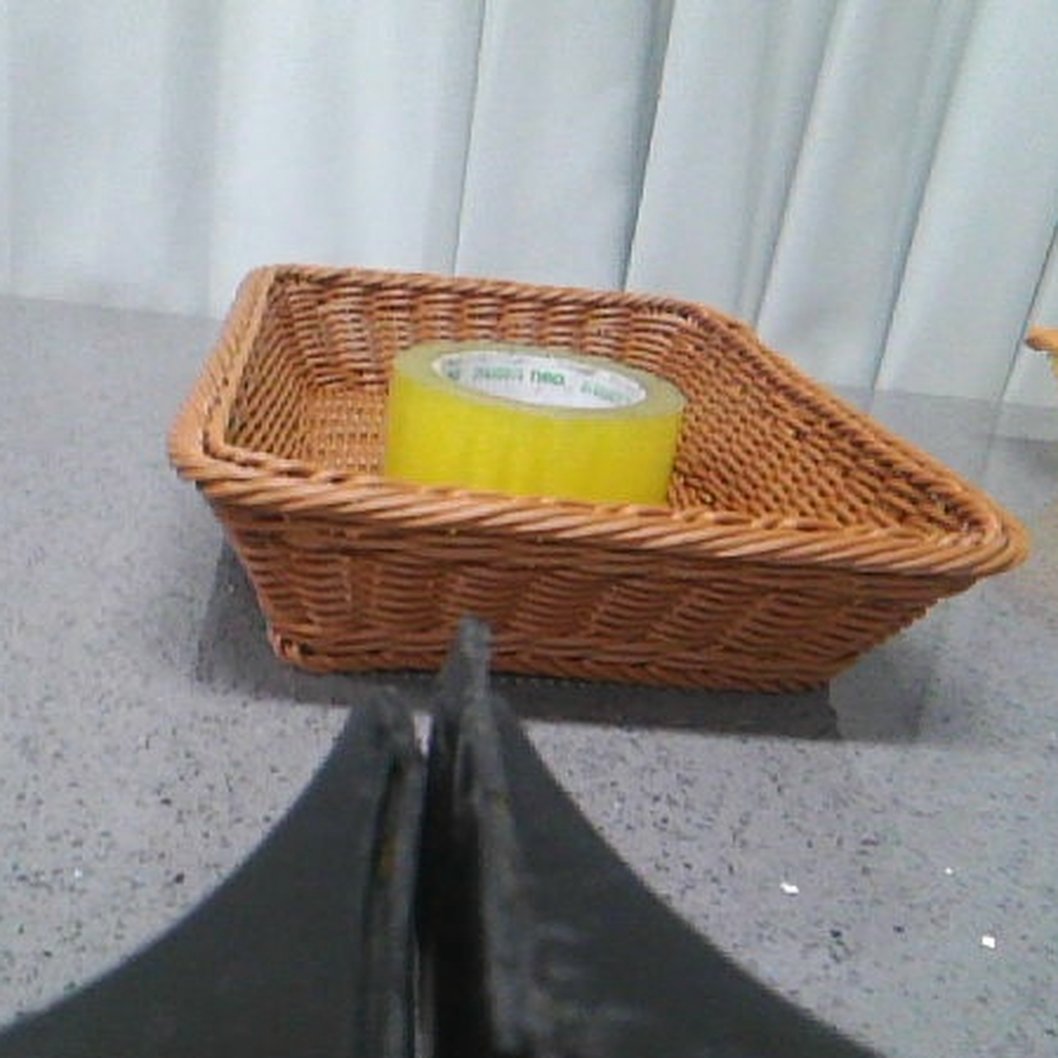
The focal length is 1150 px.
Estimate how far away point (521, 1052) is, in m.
0.062
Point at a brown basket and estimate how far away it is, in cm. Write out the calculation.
Position in the image: (394, 566)
Edges: (169, 459), (1013, 519)
Apparent size = sqrt((1013 - 169)^2 + (519 - 459)^2) = 846 px
True size ≈ 23.8 cm
Depth = focal length * true size / apparent size = 1150 * 23.8 / 846 = 32.4 cm
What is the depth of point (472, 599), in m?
0.317
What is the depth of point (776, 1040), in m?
0.063
